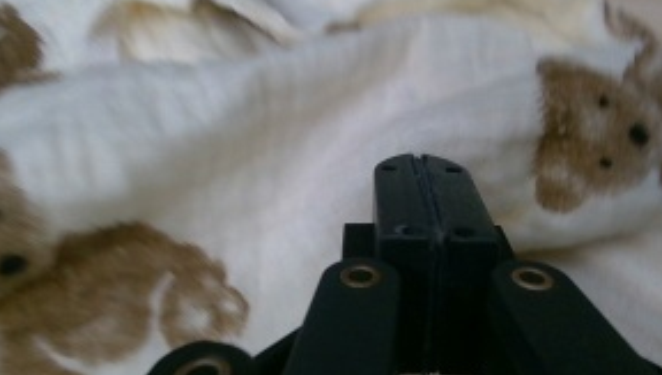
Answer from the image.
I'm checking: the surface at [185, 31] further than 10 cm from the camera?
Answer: yes
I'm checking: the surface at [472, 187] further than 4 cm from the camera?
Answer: yes
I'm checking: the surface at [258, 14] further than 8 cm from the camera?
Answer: yes
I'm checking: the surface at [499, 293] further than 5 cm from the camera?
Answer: yes
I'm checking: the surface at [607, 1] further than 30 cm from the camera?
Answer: no
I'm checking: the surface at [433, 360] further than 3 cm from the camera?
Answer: yes
